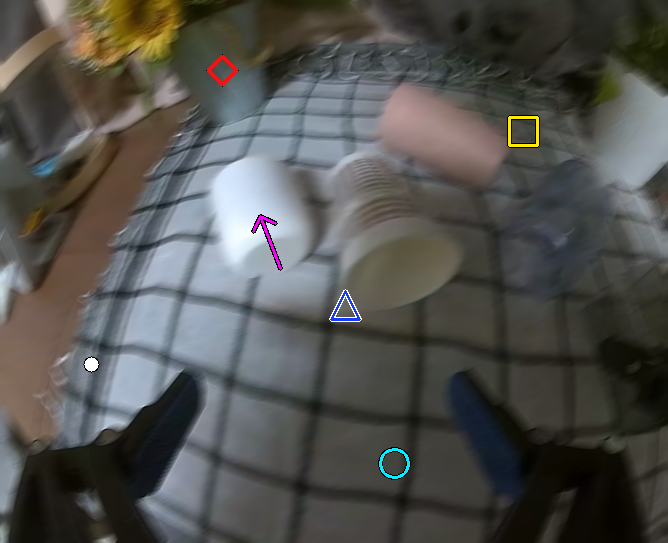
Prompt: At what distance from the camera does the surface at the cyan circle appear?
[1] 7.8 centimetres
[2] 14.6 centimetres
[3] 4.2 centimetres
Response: 2

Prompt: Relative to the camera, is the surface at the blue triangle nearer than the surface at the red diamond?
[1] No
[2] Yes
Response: 2

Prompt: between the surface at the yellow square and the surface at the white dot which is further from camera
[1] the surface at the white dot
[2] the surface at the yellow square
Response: 2

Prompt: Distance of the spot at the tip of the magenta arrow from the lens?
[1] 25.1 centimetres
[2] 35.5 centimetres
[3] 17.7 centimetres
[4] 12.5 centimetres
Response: 3

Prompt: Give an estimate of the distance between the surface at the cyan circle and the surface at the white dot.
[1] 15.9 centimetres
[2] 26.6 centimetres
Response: 2

